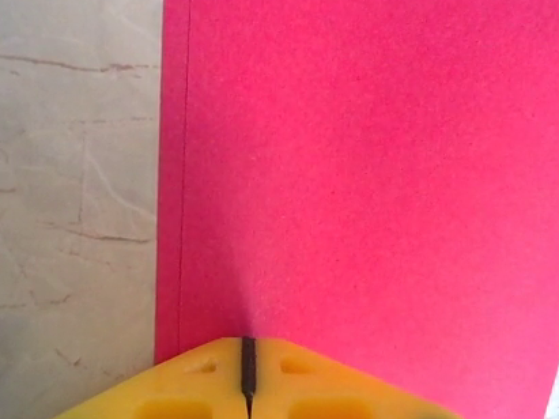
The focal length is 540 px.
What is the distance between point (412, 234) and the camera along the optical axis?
11.5cm

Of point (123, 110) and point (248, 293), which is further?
point (248, 293)

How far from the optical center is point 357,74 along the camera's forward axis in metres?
0.089

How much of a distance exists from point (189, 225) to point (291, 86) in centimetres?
2.6

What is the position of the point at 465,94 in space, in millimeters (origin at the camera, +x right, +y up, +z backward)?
(38, 24, -111)

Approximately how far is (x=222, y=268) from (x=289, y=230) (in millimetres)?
14

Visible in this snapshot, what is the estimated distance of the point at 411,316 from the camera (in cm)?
12.6

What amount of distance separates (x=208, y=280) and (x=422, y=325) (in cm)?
6.7

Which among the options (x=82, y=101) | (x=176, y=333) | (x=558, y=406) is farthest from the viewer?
(x=558, y=406)

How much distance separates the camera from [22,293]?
6.5 centimetres

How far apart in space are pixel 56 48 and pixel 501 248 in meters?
0.127

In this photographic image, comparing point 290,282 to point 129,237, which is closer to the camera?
point 129,237

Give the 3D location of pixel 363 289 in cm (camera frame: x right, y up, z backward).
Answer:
(1.7, -1.6, -11.0)

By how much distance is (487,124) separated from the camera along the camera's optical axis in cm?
12.1

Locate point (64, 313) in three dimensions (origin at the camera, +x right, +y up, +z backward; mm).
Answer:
(-29, -14, -70)

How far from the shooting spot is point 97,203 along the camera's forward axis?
68 mm

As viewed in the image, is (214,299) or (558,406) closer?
(214,299)

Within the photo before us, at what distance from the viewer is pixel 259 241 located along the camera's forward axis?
88mm

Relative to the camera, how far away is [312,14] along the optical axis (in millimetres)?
79

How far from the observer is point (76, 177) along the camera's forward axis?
6.5 centimetres

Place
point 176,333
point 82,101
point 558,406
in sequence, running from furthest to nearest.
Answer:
point 558,406 → point 176,333 → point 82,101

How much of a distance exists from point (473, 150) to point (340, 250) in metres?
0.042
